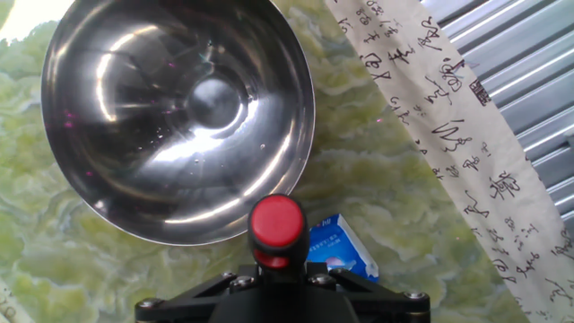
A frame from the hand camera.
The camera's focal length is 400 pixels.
How far is the spot at (508, 270) located from the spot at (347, 266)? Give it in centimeters. Roughly is fine. Write numbers in words.

Twenty-one centimetres

How far does the spot at (142, 225) lie from the point of view of this shot? Give it in centimeters. Roughly is fine. Write numbers in words.

Forty-three centimetres

How far away from the viewer does the spot at (508, 270) sit? Give it in centimeters. Roughly is fine. Write numbers in words.

Fifty-two centimetres

